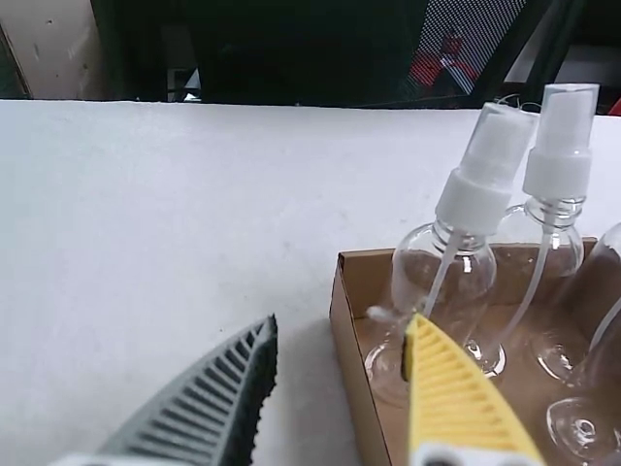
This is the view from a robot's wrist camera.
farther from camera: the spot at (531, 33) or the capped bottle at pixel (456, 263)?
the spot at (531, 33)
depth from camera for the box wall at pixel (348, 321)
21.1 cm
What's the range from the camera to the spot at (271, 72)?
60.9 cm
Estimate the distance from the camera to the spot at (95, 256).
29.3 cm
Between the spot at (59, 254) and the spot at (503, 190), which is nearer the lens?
the spot at (503, 190)
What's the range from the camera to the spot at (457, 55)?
59.9 cm
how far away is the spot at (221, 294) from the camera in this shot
27.7 cm
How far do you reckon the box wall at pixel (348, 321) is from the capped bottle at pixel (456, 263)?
6.6 cm
